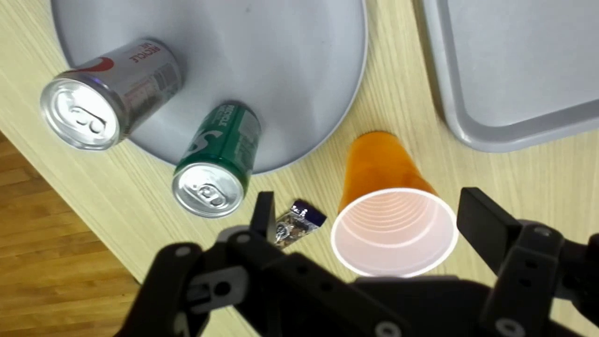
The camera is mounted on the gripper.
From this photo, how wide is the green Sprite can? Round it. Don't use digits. five centimetres
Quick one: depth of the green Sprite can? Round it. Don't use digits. twenty-seven centimetres
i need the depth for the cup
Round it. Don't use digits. twenty-nine centimetres
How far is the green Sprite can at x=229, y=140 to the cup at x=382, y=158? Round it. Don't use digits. thirteen centimetres
